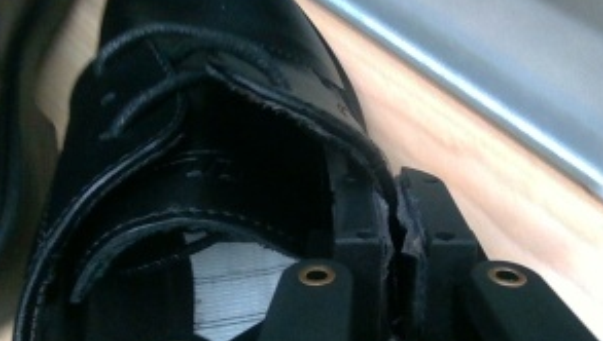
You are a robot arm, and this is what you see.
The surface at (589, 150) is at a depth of 190 mm.
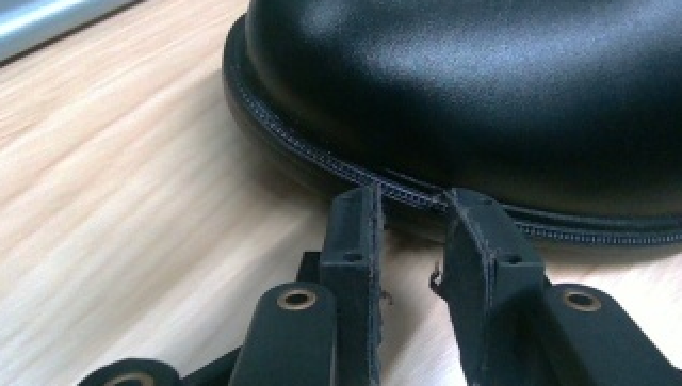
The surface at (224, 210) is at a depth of 124 mm.
